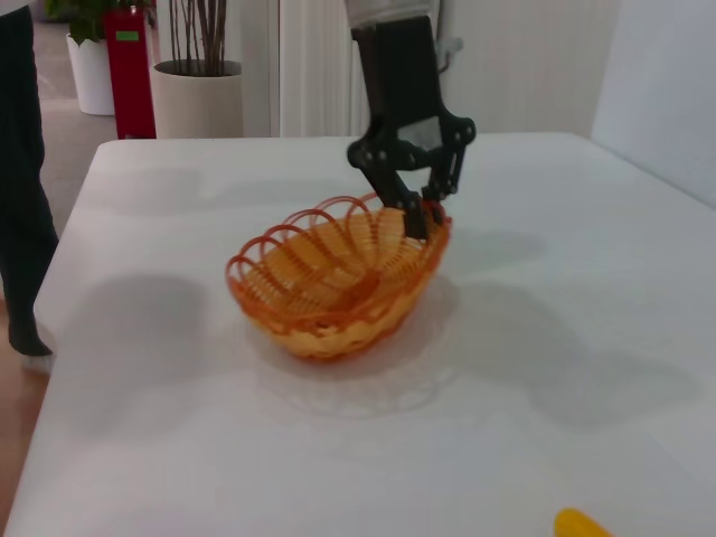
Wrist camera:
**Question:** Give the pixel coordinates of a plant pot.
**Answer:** <199, 100>

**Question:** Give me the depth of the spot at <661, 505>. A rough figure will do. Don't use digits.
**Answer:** twelve inches

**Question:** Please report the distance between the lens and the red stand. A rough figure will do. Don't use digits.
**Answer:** one hundred twenty-four inches

